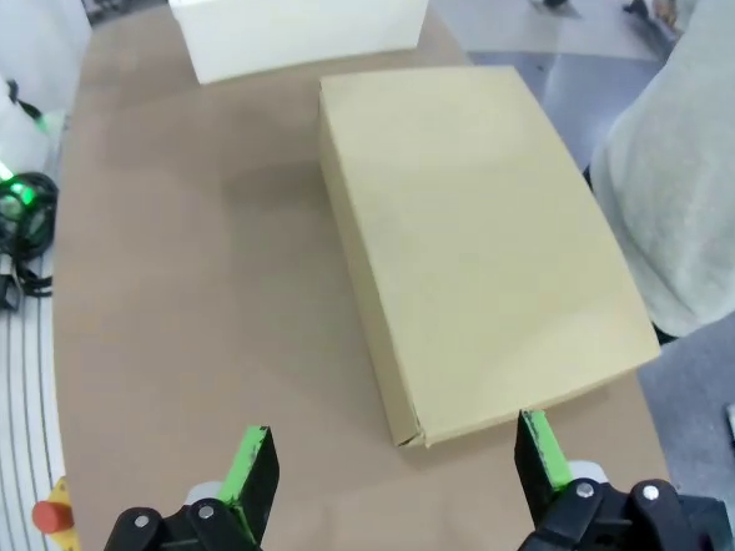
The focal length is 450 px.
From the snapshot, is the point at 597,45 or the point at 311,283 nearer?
the point at 311,283

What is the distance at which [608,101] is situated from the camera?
2072mm

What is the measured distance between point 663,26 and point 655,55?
28.0 cm

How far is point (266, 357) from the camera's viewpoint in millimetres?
411

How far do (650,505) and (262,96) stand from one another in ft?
1.963

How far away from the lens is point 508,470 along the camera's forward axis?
379mm

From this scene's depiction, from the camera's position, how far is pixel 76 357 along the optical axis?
39.3 cm

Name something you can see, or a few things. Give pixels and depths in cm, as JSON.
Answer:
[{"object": "box", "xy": [479, 242], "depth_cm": 34.0}]

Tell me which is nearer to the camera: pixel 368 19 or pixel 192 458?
pixel 192 458

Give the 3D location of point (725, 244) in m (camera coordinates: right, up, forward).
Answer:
(0.419, 0.038, 0.409)

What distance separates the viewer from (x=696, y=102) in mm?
385

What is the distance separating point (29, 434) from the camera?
1.483ft

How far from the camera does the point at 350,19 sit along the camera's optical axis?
540mm

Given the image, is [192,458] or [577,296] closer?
[577,296]

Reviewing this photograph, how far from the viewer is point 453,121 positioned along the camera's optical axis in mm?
394

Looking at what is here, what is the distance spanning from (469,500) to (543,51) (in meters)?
2.508

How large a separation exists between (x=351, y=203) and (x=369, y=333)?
0.381ft

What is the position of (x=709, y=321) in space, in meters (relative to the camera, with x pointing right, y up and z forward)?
(0.484, -0.061, 0.507)
